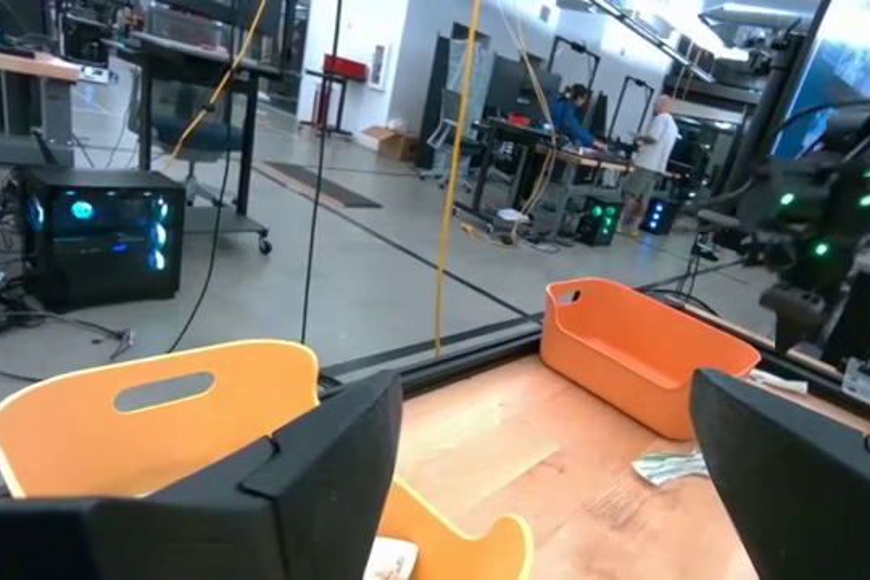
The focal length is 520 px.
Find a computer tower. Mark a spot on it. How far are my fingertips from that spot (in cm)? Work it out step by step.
Where the fingertips would meet: pixel (544, 386), depth ≈ 11.0 cm
Computer tower: pixel (102, 215), depth ≈ 175.5 cm
Ahead = object depth − fingertip depth = 175.5 − 11.0 = 164.5 cm
Right of the fingertips ≈ -134.9 cm
Down from the fingertips ≈ -29.3 cm
Distance = √(ahead² + right² + down²) = √(164.5² + (-134.9)² + (-29.3)²) = 214.7 cm
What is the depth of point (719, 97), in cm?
434.0
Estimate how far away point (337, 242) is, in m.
3.088
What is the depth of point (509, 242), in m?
3.985
